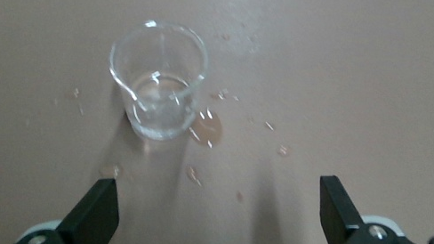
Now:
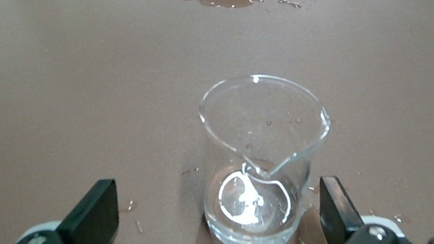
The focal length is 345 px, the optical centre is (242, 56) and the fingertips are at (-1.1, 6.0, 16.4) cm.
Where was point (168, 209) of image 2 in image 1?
[103, 100]
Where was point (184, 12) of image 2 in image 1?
out of view
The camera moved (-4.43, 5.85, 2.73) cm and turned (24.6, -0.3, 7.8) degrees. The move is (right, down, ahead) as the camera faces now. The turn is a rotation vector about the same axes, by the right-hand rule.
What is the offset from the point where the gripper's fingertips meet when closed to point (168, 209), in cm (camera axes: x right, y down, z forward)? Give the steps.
Same point in image 1: (103, 100)
Lens distortion: small
With the camera's turn undone = (103, 100) rotated by (-24.6, 0.3, -7.8) degrees = (100, 293)
Shift in y = 293 - 209 = 84 px
Pixels from centre = 293 - 56 = 237 px
Depth = (focal length * move down - pixels from centre * move ahead) / shift = (345 * 5.85 - 237 * 2.73) / 84 = (2018.25 - 647.01) / 84 = 1371.24 / 84 = 16.3 cm
Right of the camera = (x - centre x) * depth / focal length = (168 - 242) * 16.3 / 345 = -3.5 cm
Down from the camera = (y - centre y) * depth / focal length = (209 - 56) * 16.3 / 345 = 7.2 cm
Offset = (right, down, depth) - fingertips = (-3.5, 7.2, 16.3) - (-1.1, 6.0, 16.4) = (-2.4, 1.2, -0.1) cm
Between the fingers? maybe
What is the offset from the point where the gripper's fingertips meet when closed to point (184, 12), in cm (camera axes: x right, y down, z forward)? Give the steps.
Same point in image 1: out of view, so can't triangulate
Depth ≈ 37.5 cm
Right of the camera = (x - centre x) * depth / focal length = (184 - 242) * 37.5 / 345 = -6.3 cm
Down from the camera = (y - centre y) * depth / focal length = (12 - 56) * 37.5 / 345 = -4.8 cm
Offset = (right, down, depth) - fingertips = (-6.3, -4.8, 37.5) - (-1.1, 6.0, 16.4) = (-5.2, -10.8, 21.1) cm
Between the fingers? no
